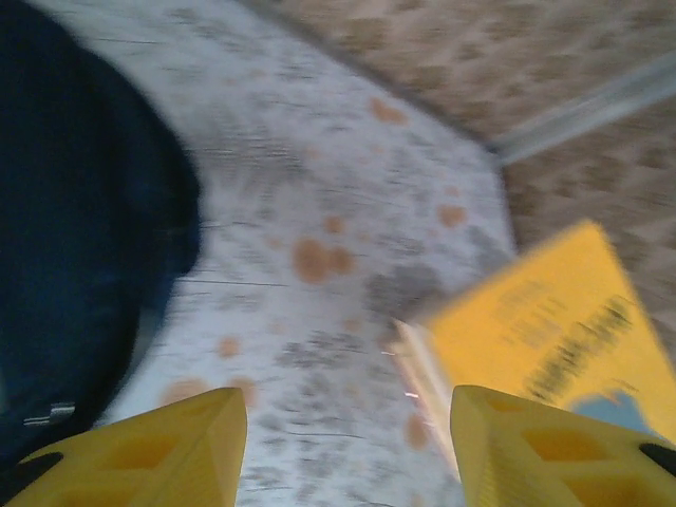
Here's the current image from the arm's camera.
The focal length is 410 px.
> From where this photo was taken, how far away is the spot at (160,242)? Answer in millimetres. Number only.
211
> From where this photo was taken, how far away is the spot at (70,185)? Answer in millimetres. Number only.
186
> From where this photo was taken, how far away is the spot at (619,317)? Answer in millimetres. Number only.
241
